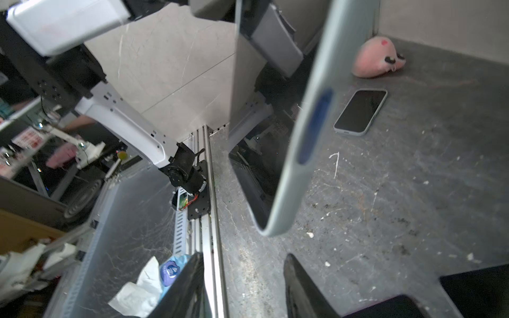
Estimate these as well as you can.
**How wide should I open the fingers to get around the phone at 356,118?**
~3.0 inches

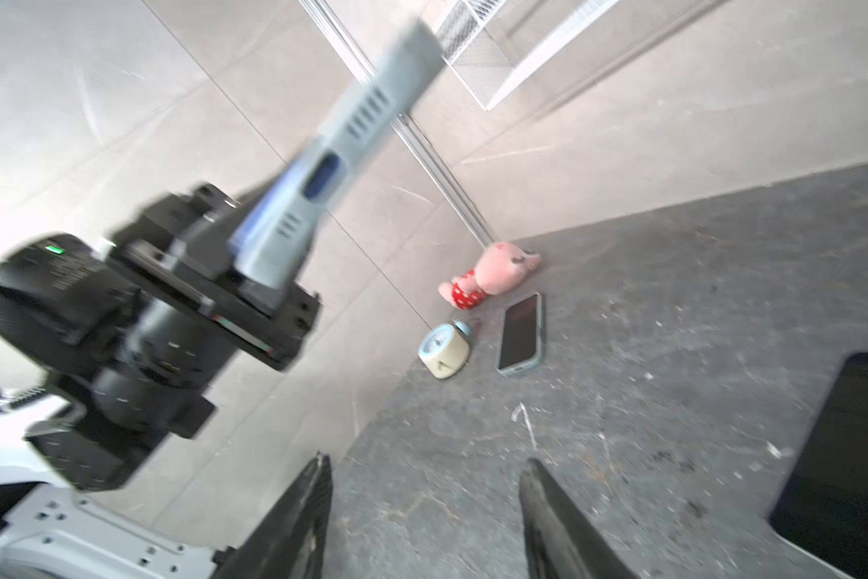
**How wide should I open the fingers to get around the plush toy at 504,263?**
~3.0 inches

